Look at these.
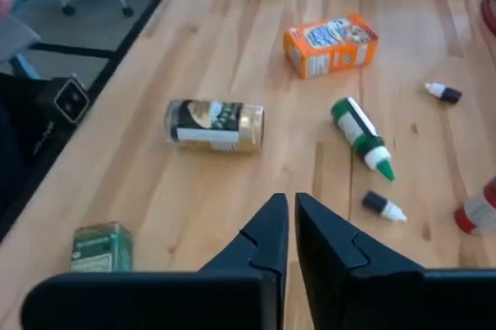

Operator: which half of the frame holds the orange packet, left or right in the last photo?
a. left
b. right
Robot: b.
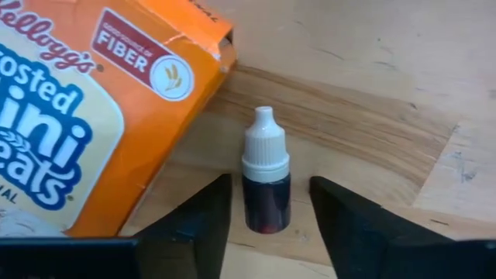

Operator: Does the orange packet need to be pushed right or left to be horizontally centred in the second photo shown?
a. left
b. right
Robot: b.
